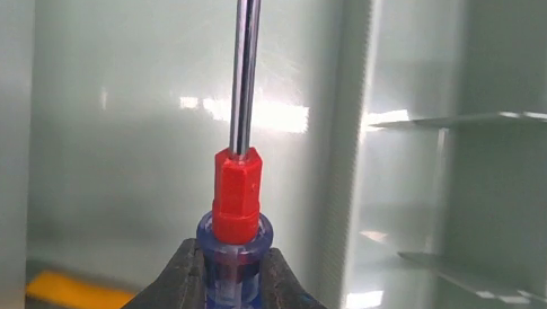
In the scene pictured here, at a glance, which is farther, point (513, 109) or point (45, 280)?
point (513, 109)

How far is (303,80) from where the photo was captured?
22.5 centimetres

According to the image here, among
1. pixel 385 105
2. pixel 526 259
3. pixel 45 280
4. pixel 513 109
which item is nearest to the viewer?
pixel 45 280

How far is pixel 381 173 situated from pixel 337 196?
0.557ft

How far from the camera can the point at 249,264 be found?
128 millimetres

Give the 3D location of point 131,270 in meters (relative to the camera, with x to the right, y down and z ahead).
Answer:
(-0.065, 0.053, 0.215)

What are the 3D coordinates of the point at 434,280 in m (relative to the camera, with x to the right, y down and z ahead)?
(0.122, 0.096, 0.371)

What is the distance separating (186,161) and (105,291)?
0.068 meters

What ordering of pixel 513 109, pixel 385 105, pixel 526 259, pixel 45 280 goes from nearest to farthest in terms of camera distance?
1. pixel 45 280
2. pixel 526 259
3. pixel 513 109
4. pixel 385 105

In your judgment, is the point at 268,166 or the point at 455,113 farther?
the point at 455,113

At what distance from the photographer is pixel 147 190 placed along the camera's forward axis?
21.6 cm

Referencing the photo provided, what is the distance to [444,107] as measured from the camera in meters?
0.376

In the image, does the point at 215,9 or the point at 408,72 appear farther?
the point at 408,72

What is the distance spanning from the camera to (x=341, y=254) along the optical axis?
198mm

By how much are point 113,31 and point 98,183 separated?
0.066 metres

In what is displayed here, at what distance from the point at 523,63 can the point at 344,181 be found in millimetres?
177

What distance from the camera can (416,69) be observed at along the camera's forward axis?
37.0 cm

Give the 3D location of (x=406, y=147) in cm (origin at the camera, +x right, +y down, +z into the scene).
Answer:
(9.8, -0.5, 37.0)

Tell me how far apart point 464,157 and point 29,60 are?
0.289 metres

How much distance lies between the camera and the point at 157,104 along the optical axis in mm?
216

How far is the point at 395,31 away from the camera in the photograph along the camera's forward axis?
36.6cm

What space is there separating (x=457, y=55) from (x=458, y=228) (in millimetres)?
128

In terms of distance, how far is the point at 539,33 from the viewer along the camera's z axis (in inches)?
11.88
